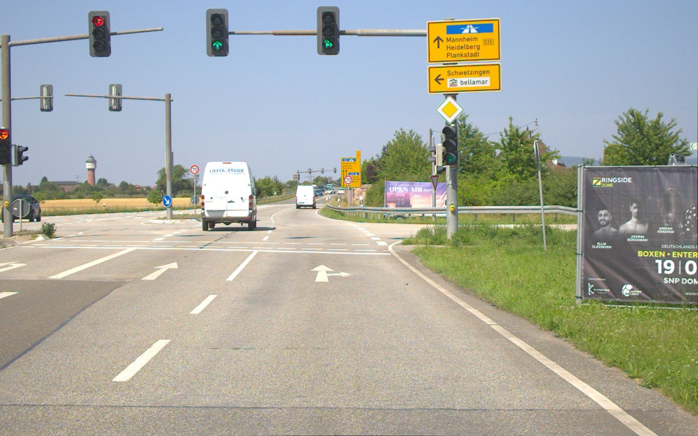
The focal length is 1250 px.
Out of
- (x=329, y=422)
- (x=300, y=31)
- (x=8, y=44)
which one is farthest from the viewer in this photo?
(x=8, y=44)

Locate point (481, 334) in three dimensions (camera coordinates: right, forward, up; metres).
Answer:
(1.51, 14.04, -1.35)

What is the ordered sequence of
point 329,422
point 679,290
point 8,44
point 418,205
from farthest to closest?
1. point 418,205
2. point 8,44
3. point 679,290
4. point 329,422

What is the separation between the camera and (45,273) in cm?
2329

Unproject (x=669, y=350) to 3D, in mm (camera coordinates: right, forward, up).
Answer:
(2993, 11547, -1261)

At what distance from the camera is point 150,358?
11700mm

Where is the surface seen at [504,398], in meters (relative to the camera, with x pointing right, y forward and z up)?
(1.20, 9.47, -1.40)

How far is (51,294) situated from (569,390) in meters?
10.8

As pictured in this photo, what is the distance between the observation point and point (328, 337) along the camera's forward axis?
529 inches

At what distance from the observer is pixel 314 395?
958 cm

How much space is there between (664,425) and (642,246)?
26.1 ft

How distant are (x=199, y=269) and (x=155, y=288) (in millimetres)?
4990

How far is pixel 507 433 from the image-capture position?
8.20 m

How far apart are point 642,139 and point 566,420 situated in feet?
198

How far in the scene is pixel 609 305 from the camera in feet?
50.2

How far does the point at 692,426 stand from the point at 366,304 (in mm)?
9604

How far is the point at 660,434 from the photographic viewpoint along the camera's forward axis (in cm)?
812

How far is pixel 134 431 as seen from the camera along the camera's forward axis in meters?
8.11

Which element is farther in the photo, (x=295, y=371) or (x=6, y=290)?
(x=6, y=290)

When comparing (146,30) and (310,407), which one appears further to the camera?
(146,30)

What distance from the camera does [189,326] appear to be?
14455 mm

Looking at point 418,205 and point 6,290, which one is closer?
point 6,290

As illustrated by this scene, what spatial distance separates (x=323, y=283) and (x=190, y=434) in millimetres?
13486
